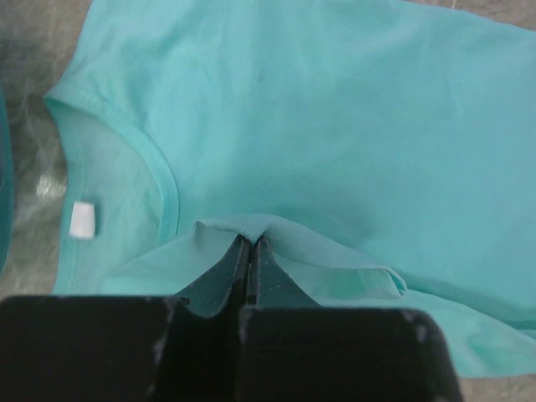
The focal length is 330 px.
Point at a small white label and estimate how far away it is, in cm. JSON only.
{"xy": [83, 219], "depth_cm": 23.8}
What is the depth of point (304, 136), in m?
0.28
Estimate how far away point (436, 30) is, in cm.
31.0
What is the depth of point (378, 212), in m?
0.30
